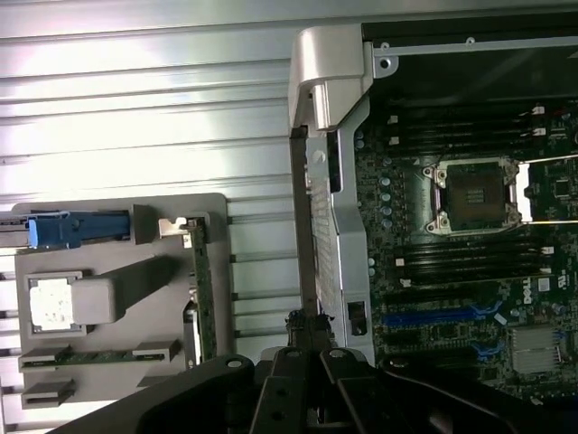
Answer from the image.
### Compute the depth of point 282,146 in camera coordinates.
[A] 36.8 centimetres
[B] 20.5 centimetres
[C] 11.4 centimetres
A

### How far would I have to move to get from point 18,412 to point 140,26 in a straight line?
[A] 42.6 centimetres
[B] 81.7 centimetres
A

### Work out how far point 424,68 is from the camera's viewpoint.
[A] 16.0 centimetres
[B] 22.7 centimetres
B

